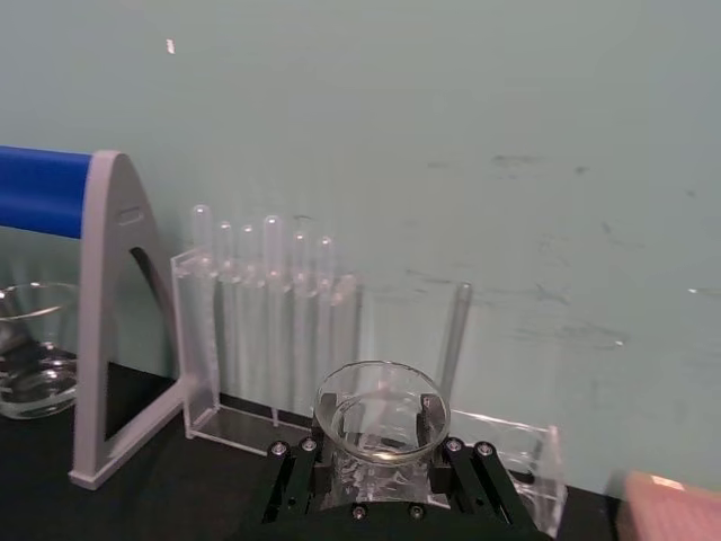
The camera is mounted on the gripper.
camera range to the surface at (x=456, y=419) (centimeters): 41.2
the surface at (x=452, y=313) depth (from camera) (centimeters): 38.8
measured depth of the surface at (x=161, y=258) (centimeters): 41.0
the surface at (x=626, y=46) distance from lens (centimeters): 28.8
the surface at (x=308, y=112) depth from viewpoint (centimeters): 37.0
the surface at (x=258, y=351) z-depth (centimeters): 46.5
